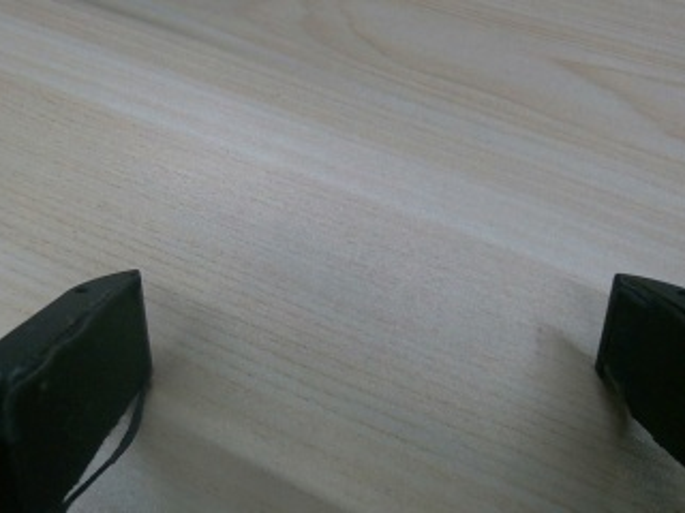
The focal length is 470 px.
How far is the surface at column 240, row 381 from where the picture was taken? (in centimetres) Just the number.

9.6

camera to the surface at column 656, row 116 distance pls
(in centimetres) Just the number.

13.2

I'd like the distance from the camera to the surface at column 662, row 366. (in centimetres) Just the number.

7.2

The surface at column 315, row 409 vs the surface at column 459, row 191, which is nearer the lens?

surface at column 315, row 409

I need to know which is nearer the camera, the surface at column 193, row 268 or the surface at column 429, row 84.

surface at column 193, row 268

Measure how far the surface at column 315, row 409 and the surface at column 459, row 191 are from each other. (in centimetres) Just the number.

6.4

